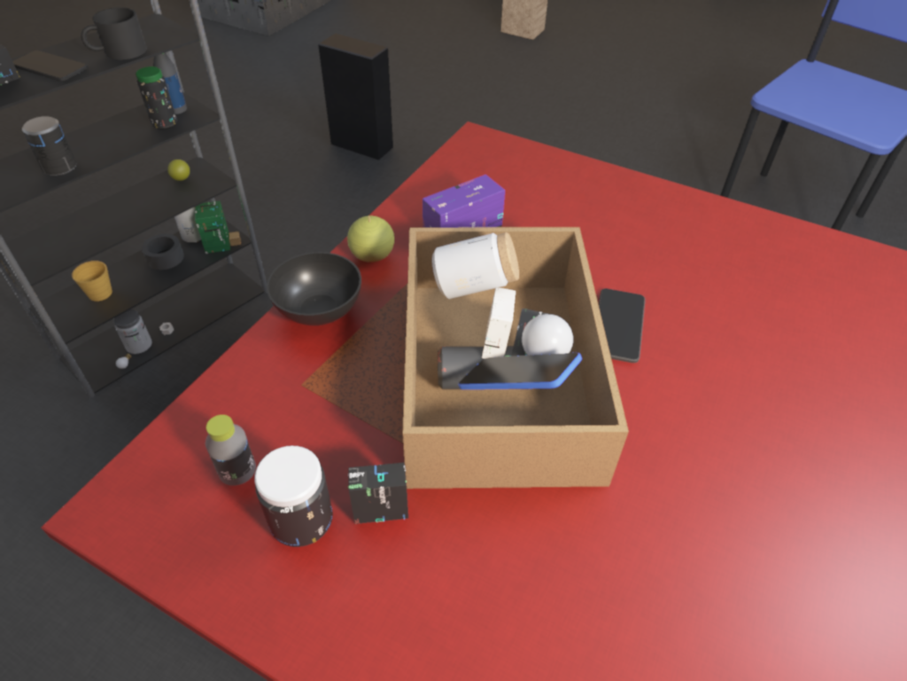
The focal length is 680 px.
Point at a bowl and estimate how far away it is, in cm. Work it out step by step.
Position in the image: (314, 287)
Edge pixels: (267, 289), (360, 289)
Span in the image = 360 - 267 = 93 px
True span: about 14.3 cm
Depth = focal length * true span / span in the image = 680 * 14.3 / 93 = 104.6 cm
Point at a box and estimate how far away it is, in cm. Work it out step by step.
Position in the image: (499, 323)
Edge pixels: (492, 357), (507, 289)
Span in the image = sqrt((507 - 492)^2 + (357 - 289)^2) = 70 px
True span: about 10.1 cm
Depth = focal length * true span / span in the image = 680 * 10.1 / 70 = 98.1 cm
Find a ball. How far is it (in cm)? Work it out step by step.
Position in the image: (546, 336)
Edge pixels: (523, 335), (571, 333)
Span in the image = sqrt((571 - 523)^2 + (335 - 333)^2) = 48 px
True span: about 6.2 cm
Depth = focal length * true span / span in the image = 680 * 6.2 / 48 = 87.8 cm
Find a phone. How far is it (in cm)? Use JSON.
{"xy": [521, 371], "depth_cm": 84.7}
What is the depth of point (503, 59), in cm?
334.8
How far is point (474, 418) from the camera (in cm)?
94.0
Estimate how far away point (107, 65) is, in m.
1.49
